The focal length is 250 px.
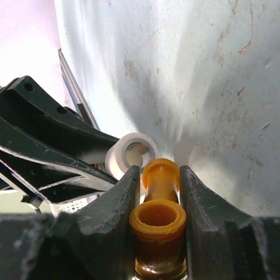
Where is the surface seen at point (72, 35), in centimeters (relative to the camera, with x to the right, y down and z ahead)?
(-11.5, -17.9, 43.8)

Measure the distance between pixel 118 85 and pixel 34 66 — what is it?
458 millimetres

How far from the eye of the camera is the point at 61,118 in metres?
0.23

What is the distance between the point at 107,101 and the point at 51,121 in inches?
4.36

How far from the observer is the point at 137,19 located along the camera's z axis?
0.614ft

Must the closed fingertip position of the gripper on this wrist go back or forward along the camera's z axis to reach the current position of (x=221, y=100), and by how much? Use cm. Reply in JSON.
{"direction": "back", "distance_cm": 2.7}

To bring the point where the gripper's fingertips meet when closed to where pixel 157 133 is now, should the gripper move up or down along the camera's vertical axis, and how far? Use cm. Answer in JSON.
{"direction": "up", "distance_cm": 2.4}

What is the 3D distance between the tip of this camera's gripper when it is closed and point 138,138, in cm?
4.5

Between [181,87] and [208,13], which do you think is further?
[181,87]

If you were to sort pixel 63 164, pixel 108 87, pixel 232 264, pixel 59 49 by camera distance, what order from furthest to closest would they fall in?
pixel 59 49, pixel 108 87, pixel 63 164, pixel 232 264

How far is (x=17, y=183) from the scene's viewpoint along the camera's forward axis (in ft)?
0.74

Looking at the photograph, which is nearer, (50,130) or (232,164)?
(232,164)

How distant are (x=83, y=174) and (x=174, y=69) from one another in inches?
4.35

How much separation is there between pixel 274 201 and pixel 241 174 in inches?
0.81

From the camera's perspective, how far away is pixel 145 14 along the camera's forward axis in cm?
17.5

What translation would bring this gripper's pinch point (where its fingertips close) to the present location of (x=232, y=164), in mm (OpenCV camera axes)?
(35, -6, -24)

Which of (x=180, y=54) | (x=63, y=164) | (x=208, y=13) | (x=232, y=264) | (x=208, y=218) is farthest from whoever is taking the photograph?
(x=63, y=164)

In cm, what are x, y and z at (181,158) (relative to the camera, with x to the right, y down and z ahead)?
(2.9, 1.3, 17.7)

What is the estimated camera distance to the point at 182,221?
0.10 metres

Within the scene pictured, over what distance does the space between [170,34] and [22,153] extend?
0.14 metres

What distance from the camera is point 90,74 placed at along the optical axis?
1.236 ft

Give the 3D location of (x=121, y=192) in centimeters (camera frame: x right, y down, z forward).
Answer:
(-0.7, 2.1, 10.2)

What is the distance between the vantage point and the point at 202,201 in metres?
0.09

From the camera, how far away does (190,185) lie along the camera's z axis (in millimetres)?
107

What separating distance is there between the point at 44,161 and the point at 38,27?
0.50m

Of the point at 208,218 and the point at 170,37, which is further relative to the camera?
the point at 170,37

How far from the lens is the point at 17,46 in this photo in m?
0.60
